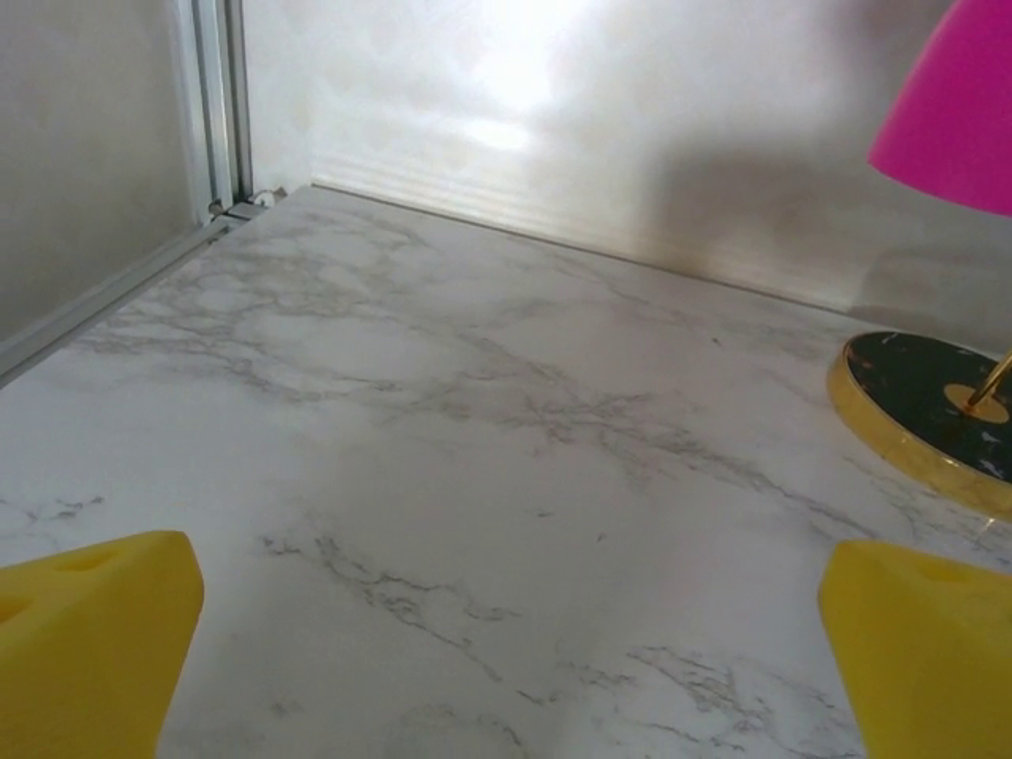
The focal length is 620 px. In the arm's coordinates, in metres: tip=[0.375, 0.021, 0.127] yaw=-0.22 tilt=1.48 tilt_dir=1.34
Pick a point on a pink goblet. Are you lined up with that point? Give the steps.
Pink goblet: pixel (957, 109)
Spot straight below the gripper: below the picture
Offset right in the picture ≈ 0.163 m
Offset up in the picture ≈ 0.194 m
Picture right, in the arm's axes = (cos(yaw), sin(yaw)) = (cos(-0.22), sin(-0.22)) = (0.976, -0.218)
Picture up, in the arm's axes = (-sin(yaw), cos(yaw)) = (0.218, 0.976)
Move = offset right × picture right + offset up × picture up = 0.163 × (0.976, -0.218) + 0.194 × (0.218, 0.976) = (0.201, 0.154) m
Goal = tip + move = (0.375, 0.021) + (0.201, 0.154) = (0.576, 0.175) m
Distance to move = √(0.201² + 0.154²) = 0.253 m
Lined up (within 0.02 m)? 0.253 ≥ 0.02, so no
